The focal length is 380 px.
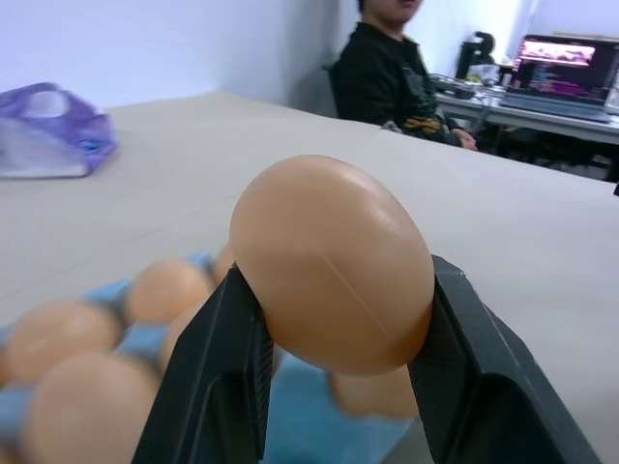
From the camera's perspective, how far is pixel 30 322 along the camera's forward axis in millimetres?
152

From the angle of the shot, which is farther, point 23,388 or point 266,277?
point 23,388

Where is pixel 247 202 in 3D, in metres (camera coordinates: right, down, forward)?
(-0.013, -0.006, 0.079)

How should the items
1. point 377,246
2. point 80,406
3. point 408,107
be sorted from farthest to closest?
point 408,107 > point 80,406 > point 377,246

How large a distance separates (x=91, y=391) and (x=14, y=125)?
37.7 cm

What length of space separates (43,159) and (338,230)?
0.454 m

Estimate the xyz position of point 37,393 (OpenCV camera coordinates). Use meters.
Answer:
(-0.090, 0.053, 0.125)

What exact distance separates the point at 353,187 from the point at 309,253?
1.7 cm

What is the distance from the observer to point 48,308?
6.24 inches

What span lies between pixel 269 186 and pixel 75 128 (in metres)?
0.422

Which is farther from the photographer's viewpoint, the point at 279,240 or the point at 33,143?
the point at 33,143

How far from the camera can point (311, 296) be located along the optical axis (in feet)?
0.230

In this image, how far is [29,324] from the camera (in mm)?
152

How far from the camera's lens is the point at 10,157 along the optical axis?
38.8cm

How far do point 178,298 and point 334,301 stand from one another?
0.124 m

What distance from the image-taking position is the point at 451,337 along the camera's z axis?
6.5 centimetres

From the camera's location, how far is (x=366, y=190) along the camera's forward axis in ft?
0.249

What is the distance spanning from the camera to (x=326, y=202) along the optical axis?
7.2cm

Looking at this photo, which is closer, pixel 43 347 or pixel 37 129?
pixel 43 347

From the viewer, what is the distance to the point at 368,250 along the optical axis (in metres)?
0.069

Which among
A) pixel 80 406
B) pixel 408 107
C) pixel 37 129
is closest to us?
pixel 80 406

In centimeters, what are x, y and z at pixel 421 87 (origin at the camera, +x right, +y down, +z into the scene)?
(29.7, -38.8, 100.8)
